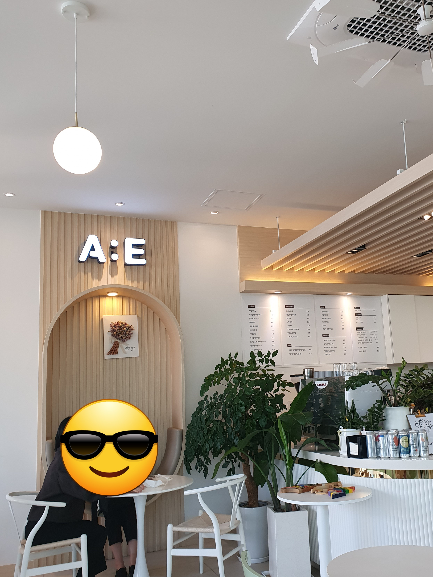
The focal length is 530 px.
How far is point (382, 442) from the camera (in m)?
3.377
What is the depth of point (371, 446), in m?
3.424
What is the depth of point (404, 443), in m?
3.369
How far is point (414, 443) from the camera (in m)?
3.422
